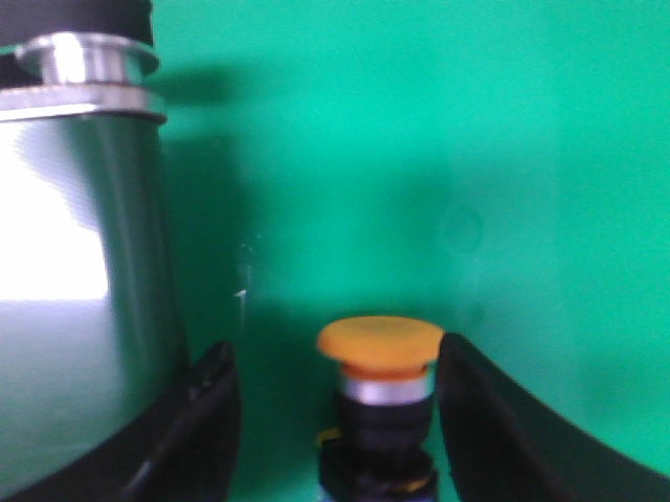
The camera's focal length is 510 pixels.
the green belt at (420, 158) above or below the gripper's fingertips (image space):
above
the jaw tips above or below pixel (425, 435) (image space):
above
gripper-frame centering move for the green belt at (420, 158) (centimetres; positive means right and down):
2.4, -3.8
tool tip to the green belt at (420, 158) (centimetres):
7.7
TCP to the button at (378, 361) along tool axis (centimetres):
1.1
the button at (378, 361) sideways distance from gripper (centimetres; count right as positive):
0.8
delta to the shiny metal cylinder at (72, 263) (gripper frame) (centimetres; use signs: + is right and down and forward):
-5.5, -3.0, -0.3
